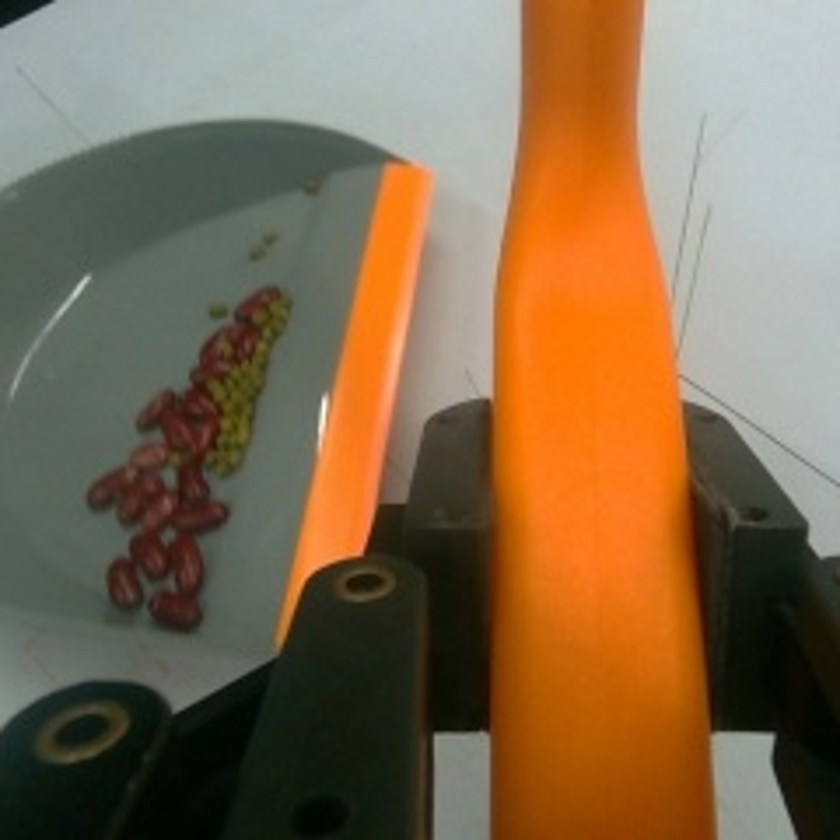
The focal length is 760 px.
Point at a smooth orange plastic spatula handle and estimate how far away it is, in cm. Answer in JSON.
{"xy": [600, 712], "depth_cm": 7.4}
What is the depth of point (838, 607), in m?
0.067
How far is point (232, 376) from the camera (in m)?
0.249
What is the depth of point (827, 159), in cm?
28.3
